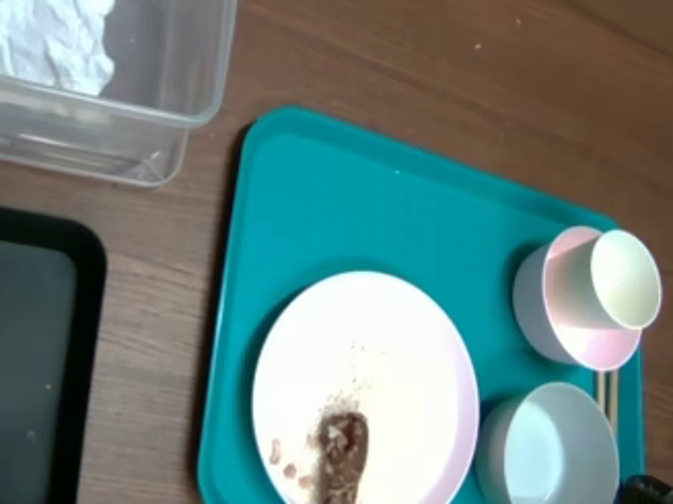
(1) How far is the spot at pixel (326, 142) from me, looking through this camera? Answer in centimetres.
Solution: Estimated at 51.8 cm.
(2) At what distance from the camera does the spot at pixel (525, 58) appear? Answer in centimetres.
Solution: 66.3 cm, roughly.
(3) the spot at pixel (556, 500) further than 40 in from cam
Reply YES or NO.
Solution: NO
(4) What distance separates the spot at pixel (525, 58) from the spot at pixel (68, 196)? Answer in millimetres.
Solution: Approximately 458 mm.
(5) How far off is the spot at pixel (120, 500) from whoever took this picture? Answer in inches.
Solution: About 15.3 in from the camera.
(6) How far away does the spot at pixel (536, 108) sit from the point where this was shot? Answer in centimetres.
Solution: Roughly 65.5 cm from the viewpoint.
